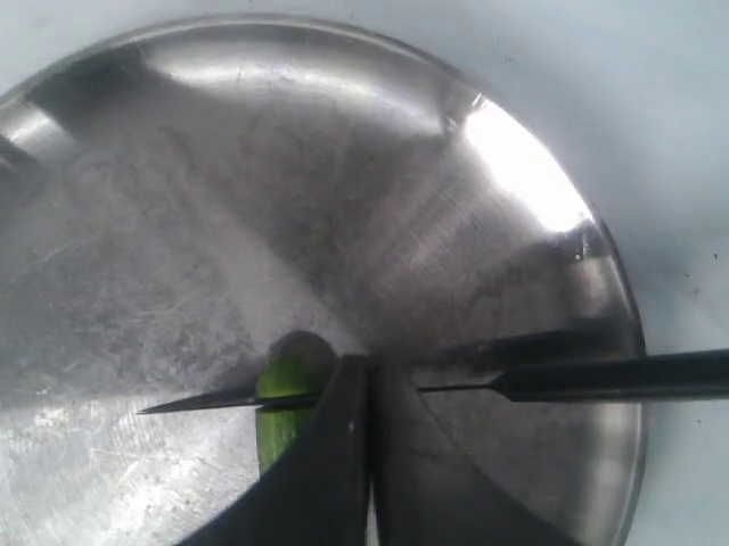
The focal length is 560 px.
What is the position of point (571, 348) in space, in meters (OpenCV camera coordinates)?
(0.075, 0.036, 0.203)

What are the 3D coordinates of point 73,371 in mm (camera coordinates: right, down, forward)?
(-98, 42, 192)

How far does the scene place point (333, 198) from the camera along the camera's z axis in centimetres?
20.4

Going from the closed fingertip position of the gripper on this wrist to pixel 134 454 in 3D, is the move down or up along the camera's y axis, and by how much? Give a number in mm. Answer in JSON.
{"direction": "down", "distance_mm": 38}

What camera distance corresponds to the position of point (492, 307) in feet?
0.669

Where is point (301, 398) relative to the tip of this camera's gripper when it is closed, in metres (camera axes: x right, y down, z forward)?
(-0.021, 0.017, 0.060)

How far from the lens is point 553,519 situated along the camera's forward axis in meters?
0.197

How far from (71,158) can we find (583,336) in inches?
7.59

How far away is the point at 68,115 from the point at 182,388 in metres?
0.103

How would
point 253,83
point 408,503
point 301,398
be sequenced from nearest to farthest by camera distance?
point 408,503, point 301,398, point 253,83

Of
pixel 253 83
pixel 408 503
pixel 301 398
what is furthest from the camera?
pixel 253 83

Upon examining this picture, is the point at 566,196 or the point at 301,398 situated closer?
the point at 301,398

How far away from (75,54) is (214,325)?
0.106m

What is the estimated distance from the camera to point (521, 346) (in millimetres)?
203

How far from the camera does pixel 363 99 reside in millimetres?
208

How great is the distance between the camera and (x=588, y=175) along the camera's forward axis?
21.4cm

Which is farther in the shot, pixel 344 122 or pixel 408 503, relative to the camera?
pixel 344 122

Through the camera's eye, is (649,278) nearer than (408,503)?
No

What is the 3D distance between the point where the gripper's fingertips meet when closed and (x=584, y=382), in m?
0.067

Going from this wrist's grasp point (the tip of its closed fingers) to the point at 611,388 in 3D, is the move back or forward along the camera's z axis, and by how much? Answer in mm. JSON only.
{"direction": "forward", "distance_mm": 28}

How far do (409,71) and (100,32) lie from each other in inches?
4.51

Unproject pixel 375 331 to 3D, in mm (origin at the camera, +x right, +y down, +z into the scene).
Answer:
(5, 30, 201)

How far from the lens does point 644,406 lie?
0.661ft

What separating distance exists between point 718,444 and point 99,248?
0.758ft

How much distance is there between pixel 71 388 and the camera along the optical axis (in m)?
0.192

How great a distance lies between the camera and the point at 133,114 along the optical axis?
0.658 ft
